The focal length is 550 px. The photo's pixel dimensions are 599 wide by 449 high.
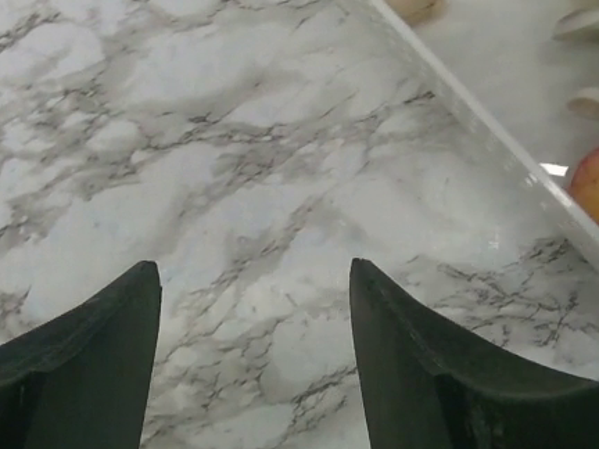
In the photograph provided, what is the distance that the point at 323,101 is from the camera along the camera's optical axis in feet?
1.20

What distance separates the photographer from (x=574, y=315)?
0.32 metres

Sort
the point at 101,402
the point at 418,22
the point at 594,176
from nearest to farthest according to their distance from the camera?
the point at 101,402, the point at 594,176, the point at 418,22

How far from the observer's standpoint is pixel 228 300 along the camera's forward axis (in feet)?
1.21

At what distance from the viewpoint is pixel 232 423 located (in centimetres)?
36.1

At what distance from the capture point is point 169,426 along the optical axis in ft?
1.22

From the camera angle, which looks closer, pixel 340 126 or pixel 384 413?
pixel 384 413

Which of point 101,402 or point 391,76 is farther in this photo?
point 391,76

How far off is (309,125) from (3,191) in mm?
249

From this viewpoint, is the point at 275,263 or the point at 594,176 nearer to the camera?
the point at 594,176

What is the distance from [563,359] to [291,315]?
0.16 metres

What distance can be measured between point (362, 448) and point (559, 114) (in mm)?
236

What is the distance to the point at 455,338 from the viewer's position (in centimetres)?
9.2

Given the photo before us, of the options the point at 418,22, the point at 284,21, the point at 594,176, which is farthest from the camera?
the point at 284,21

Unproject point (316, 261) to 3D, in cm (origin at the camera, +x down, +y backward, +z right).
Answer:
(2.4, -35.8, 1.1)

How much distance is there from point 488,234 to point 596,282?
2.54 inches

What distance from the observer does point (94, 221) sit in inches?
15.59

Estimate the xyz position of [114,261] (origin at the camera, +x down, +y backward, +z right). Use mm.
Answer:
(27, -390, -134)

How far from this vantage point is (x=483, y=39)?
34.3 centimetres

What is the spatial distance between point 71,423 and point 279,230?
11.16 inches

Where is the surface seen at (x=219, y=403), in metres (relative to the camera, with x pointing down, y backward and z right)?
(0.119, -0.364, -0.053)

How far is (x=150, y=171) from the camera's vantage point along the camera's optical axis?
0.39 metres

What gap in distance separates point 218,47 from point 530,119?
215 mm
